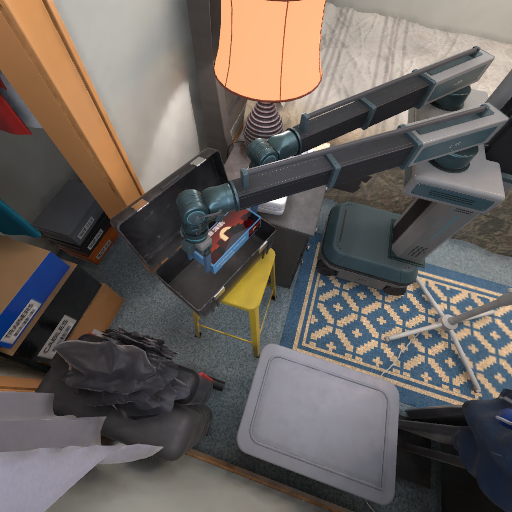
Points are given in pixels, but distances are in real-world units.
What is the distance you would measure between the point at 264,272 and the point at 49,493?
0.77 m

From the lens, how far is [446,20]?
2.13m

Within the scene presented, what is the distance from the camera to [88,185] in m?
1.02

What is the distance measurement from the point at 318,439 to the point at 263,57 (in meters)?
1.34

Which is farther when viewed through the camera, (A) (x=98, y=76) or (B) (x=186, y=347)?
(B) (x=186, y=347)

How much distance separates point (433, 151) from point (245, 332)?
1.22m

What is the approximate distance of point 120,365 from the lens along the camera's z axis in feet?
2.48

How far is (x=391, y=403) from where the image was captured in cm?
108.7

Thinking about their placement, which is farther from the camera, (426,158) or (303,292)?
(303,292)

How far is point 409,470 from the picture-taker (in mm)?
1261

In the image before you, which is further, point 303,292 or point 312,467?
point 303,292

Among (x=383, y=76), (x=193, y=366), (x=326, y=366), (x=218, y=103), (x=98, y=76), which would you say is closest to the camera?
(x=98, y=76)

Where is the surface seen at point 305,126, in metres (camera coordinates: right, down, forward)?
(0.131, -0.343, 0.717)

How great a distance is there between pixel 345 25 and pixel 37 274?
265.4 centimetres

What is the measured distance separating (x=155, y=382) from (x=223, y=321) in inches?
32.68

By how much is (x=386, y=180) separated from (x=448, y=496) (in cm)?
163.2

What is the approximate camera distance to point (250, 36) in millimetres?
815

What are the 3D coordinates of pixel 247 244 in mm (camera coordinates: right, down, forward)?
(-34, -46, 1077)

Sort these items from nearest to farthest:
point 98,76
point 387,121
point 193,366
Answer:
1. point 98,76
2. point 193,366
3. point 387,121

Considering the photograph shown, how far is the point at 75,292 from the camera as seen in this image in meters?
1.22

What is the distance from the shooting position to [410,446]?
1248 mm

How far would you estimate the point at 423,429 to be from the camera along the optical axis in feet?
3.65

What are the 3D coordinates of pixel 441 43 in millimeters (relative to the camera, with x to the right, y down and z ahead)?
(1439, -1648, 2100)
